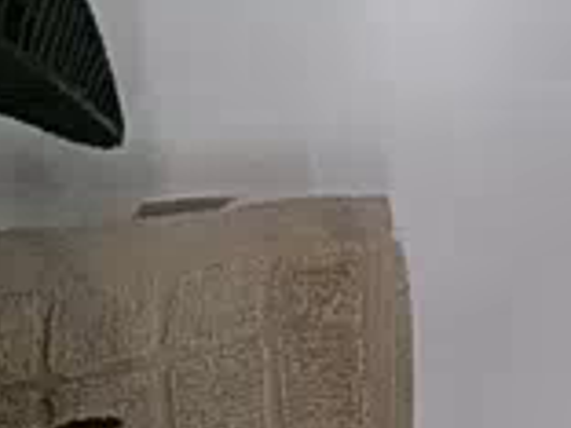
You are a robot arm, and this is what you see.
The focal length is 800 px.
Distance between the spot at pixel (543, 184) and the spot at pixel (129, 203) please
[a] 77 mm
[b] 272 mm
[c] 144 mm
c
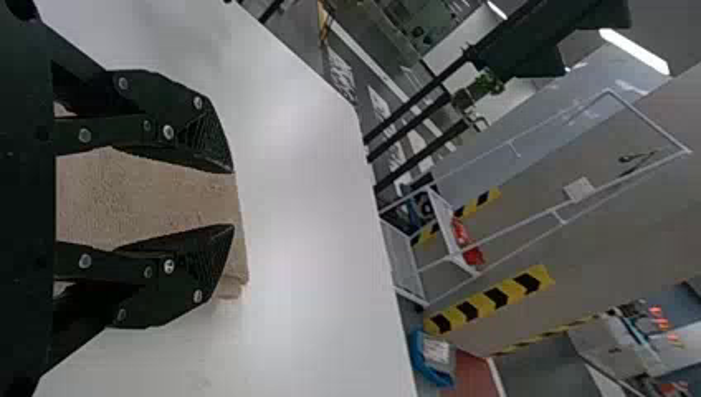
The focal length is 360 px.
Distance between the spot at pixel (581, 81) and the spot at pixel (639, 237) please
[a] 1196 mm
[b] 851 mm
a
